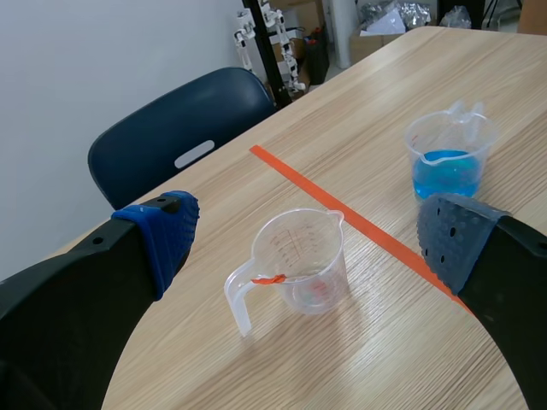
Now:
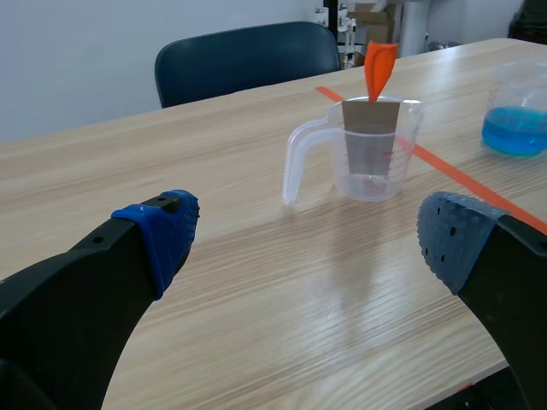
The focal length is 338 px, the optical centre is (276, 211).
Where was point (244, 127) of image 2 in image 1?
hidden
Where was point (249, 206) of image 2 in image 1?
[211, 343]
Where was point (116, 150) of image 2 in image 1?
hidden
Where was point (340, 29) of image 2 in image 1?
[268, 24]
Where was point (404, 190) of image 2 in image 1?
[352, 282]
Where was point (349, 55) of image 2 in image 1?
[285, 46]
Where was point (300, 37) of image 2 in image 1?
[223, 86]
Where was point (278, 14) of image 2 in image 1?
[201, 33]
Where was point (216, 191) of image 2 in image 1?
[177, 330]
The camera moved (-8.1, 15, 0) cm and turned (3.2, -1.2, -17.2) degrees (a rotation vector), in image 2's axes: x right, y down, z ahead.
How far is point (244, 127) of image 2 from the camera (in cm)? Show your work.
In image 1: hidden, so can't triangulate
Estimated depth ≈ 53.6 cm
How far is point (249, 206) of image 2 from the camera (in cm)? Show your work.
In image 1: (211, 343)
Lens distortion: small
With the camera's turn undone = (211, 343) rotated by (-3.2, 1.2, 17.2) degrees = (177, 339)
Parallax in y = 339 − 206 = 133 px
Pixels from centre = 339 − 211 = 128 px
Depth = (focal length × move down − pixels from centre × move ahead) / parallax = (338 × 15 − 128 × 0) / 133 = (5070 − 0) / 133 = 5070 / 133 = 38.1 cm
